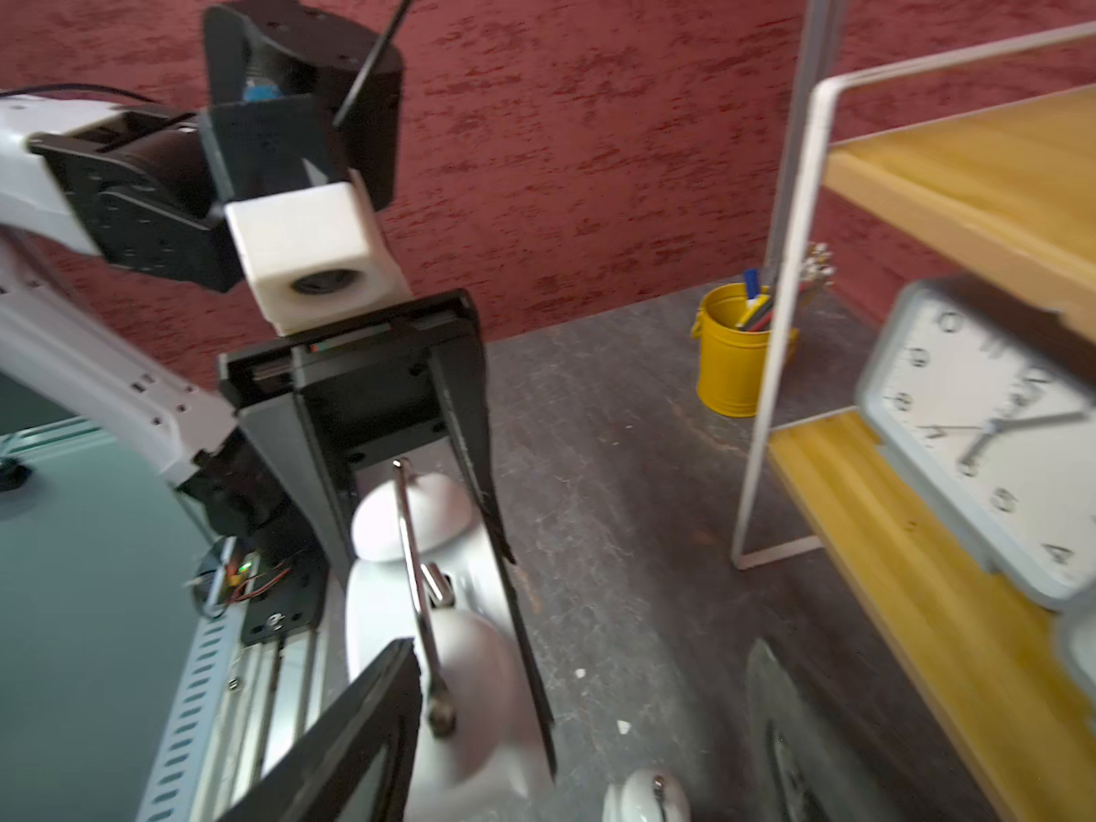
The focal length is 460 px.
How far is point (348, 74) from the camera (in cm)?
18.1
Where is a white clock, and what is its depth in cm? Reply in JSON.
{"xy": [1049, 477], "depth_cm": 21.3}
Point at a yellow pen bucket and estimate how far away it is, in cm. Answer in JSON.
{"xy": [733, 352], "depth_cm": 49.3}
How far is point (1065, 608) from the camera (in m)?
0.205
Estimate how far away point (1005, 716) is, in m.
0.197
